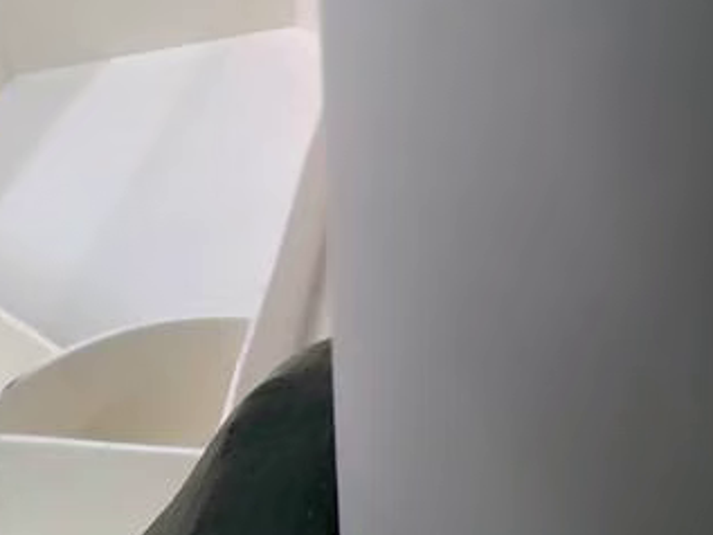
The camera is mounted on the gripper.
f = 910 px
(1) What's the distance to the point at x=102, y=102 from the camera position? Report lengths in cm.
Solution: Close to 28.0 cm.
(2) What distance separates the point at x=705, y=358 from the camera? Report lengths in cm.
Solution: That's 4.7 cm.
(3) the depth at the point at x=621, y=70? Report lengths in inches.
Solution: The point at x=621, y=70 sits about 1.6 in away.
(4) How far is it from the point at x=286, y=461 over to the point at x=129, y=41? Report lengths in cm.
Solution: Best guess: 25.9 cm.
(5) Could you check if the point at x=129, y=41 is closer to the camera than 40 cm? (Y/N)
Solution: Y
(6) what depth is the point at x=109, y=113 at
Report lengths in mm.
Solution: About 275 mm.
